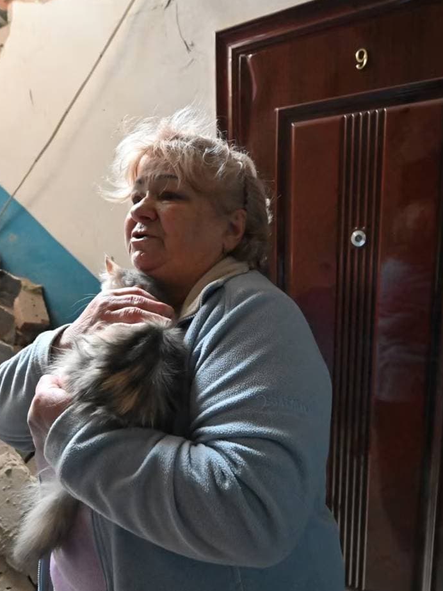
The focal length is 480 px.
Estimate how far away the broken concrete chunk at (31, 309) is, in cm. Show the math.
Edge pixels: (21, 278), (36, 334)
Real size ~ 30.1 cm
Size in pixels = sqrt((36 - 21)**2 + (334 - 278)**2) = 58 px
Distance = focal length * real size / size in pixels = 480 * 30.1 / 58 = 249.1 cm
